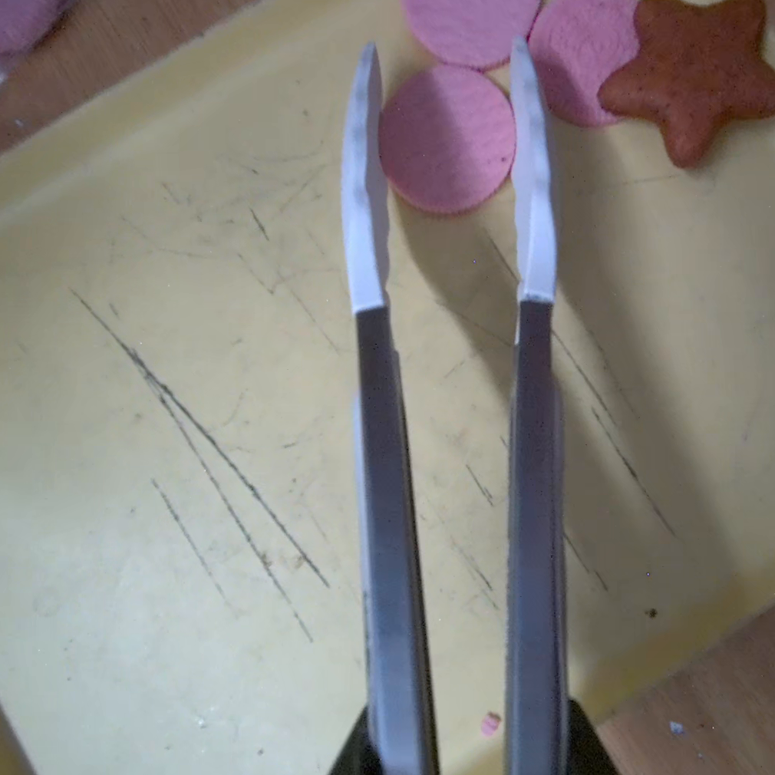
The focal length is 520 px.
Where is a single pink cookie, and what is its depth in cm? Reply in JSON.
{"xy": [448, 142], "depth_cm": 16.1}
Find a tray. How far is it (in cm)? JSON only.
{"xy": [113, 539], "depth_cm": 15.5}
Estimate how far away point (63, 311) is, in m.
0.158
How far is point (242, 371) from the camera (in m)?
0.158
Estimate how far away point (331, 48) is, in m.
0.163
